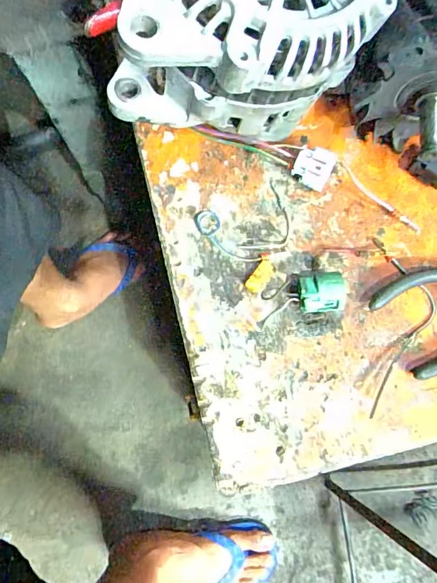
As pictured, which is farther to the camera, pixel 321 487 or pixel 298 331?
pixel 321 487

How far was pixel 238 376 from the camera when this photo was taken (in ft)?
0.965

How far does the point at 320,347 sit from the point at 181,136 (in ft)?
0.631

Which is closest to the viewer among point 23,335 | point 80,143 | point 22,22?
point 22,22

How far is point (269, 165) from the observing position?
1.109 feet

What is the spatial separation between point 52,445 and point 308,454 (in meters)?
0.606

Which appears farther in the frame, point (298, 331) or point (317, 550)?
point (317, 550)

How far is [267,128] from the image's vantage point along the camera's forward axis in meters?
0.312

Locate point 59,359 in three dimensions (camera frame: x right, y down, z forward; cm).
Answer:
(-28.4, 12.1, 78.9)

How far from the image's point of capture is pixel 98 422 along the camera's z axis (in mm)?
764

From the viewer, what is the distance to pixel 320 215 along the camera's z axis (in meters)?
0.328

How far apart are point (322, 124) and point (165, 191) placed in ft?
0.452

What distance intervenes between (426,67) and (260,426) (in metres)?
0.248

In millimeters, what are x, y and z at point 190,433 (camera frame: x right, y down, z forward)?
(-47, 242, 755)

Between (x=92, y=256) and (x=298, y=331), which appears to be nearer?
(x=298, y=331)

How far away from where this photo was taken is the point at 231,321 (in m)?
0.304

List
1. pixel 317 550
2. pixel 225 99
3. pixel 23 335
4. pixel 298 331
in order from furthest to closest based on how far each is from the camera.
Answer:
pixel 23 335
pixel 317 550
pixel 298 331
pixel 225 99

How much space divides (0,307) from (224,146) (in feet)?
0.992

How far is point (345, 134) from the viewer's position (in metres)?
0.351

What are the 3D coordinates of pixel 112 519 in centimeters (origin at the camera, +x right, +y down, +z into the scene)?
(-17.4, 37.2, 72.1)

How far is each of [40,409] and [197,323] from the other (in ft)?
1.898

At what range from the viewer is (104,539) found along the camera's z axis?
27.88 inches

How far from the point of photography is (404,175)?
1.117 feet
